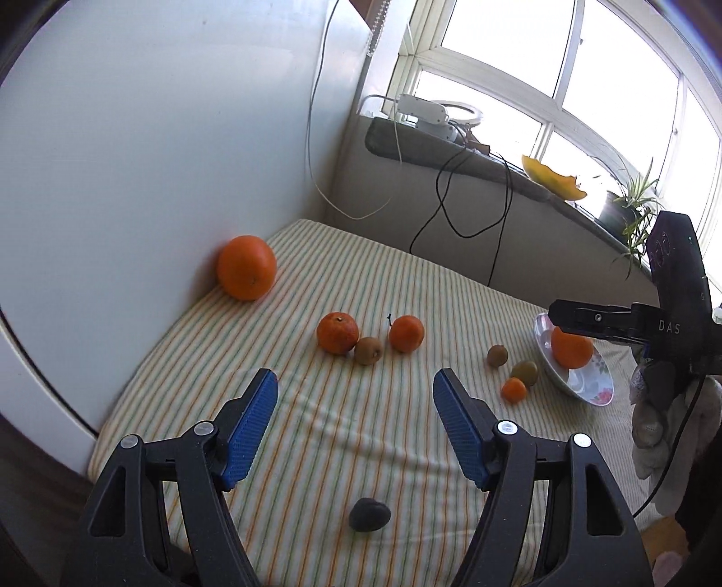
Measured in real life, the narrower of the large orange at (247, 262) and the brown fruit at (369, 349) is the brown fruit.
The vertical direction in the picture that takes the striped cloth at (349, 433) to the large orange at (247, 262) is up.
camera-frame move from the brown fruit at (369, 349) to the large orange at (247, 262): 0.12 metres left, 0.08 metres up and 0.01 metres forward
